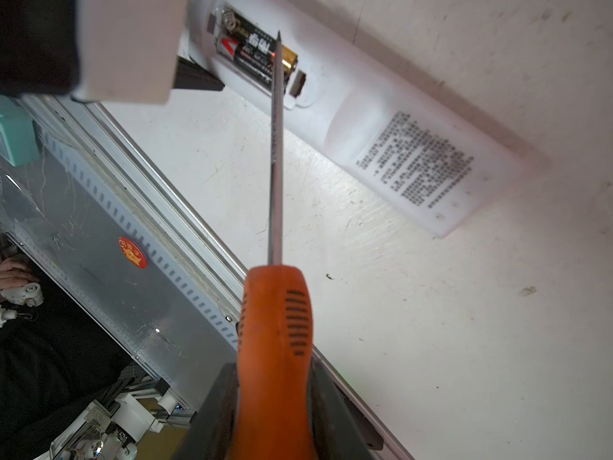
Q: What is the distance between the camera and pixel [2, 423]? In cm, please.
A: 52.7 cm
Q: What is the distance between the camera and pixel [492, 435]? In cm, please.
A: 24.9 cm
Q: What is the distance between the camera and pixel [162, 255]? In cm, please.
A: 29.8 cm
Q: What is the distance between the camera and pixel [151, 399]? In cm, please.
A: 67.1 cm
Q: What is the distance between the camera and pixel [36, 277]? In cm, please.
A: 64.6 cm
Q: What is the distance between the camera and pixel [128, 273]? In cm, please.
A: 35.7 cm
